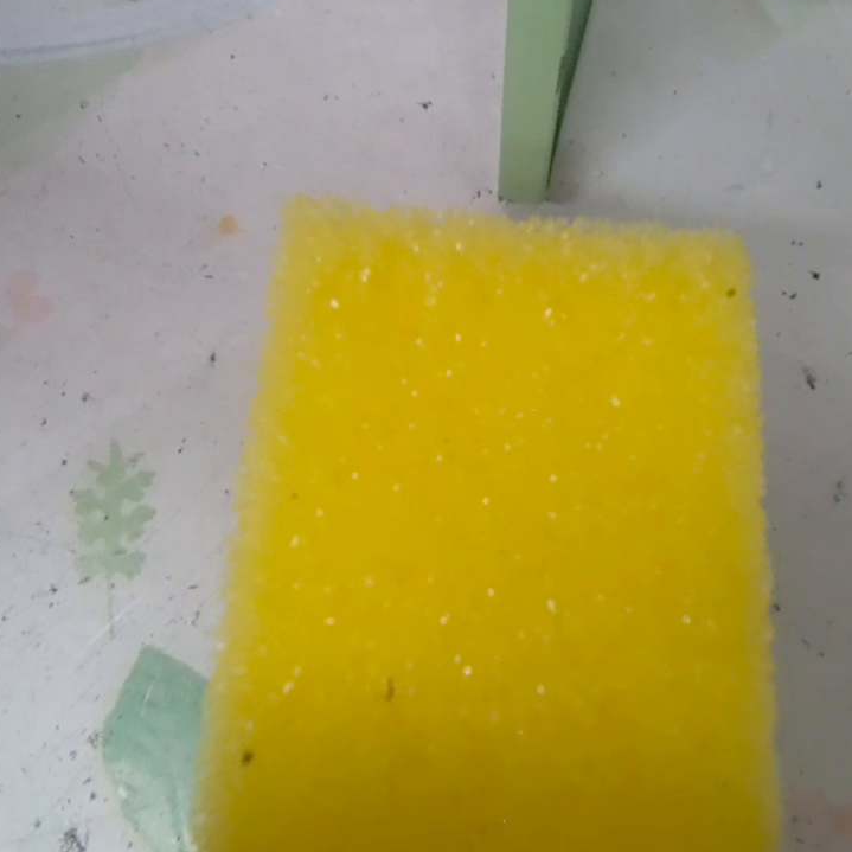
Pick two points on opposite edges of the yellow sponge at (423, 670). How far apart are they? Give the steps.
Physical size ≈ 6.6 cm
Endpoints: (217, 670), (769, 670)
Size in the image = 769 - 217 = 552 px
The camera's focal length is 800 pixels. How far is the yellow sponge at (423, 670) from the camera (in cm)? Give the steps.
Distance from the camera = focal length * physical size / size in the image = 800 * 6.6 / 552 = 9.6 cm
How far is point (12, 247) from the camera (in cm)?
23.0
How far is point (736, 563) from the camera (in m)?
0.099
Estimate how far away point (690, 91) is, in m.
0.248
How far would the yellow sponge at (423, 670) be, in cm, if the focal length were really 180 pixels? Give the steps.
Distance from the camera = focal length * physical size / size in the image = 180 * 6.6 / 552 = 2.2 cm
